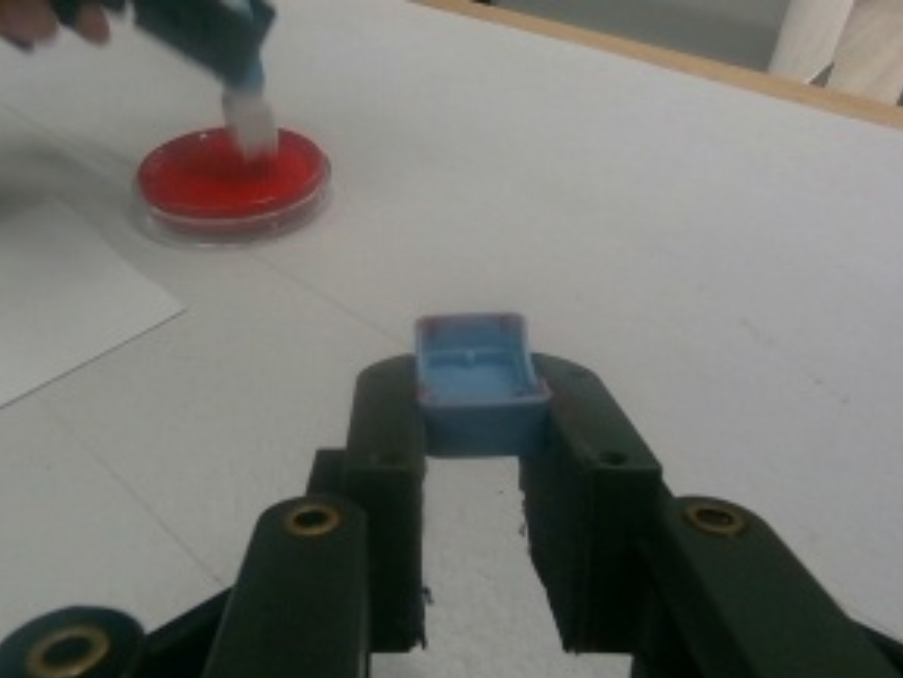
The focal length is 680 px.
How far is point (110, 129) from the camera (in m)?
0.339
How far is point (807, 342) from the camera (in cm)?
22.3
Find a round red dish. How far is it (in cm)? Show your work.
Pixel: (220, 195)
Edge pixels: (139, 184), (326, 184)
Span in the image = 326 - 139 = 187 px
Physical span ≈ 7.4 cm
Depth = focal length × physical span / span in the image = 680 × 7.4 / 187 = 26.9 cm
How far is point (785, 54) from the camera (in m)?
1.440
